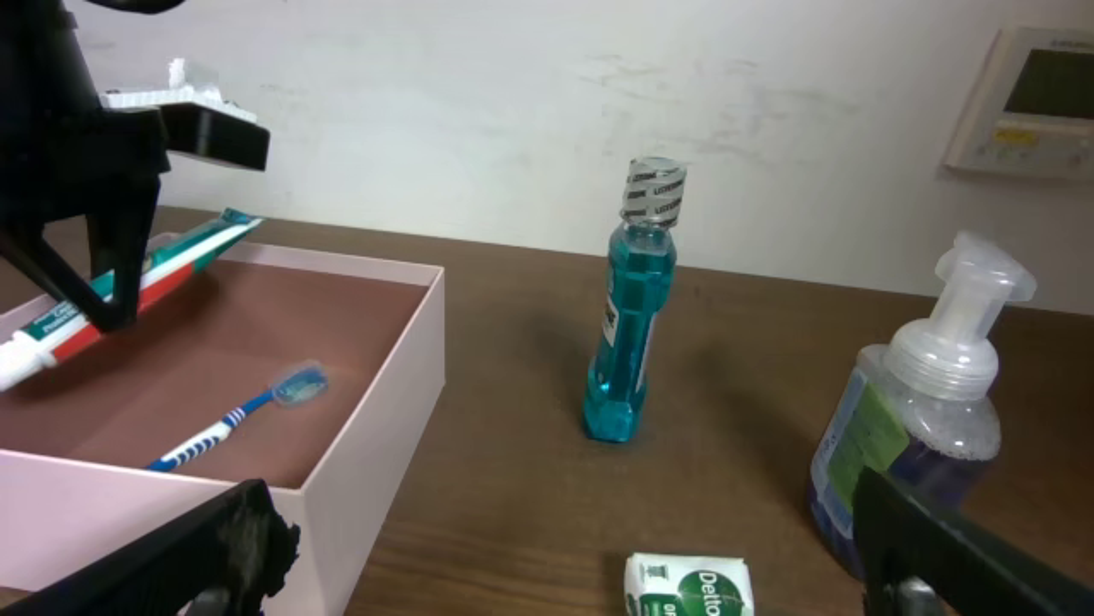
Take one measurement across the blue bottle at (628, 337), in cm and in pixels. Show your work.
Real size ≈ 17.6 cm
Endpoints: (611, 440), (658, 158)
Size in the image = √((658 − 611)² + (440 − 158)²) = 286 px
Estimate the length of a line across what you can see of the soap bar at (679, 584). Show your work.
Real size ≈ 5.4 cm
Endpoints: (624, 584), (749, 584)
Size in the image = 749 − 624 = 125 px
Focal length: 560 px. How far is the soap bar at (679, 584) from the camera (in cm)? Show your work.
Depth = focal length × real size / size in the image = 560 × 5.4 / 125 = 24.2 cm
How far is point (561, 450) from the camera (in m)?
0.35
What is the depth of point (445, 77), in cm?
55.6
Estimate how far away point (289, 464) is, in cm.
32.1
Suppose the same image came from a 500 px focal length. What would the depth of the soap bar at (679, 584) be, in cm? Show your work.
Depth = focal length × real size / size in the image = 500 × 5.4 / 125 = 21.6 cm
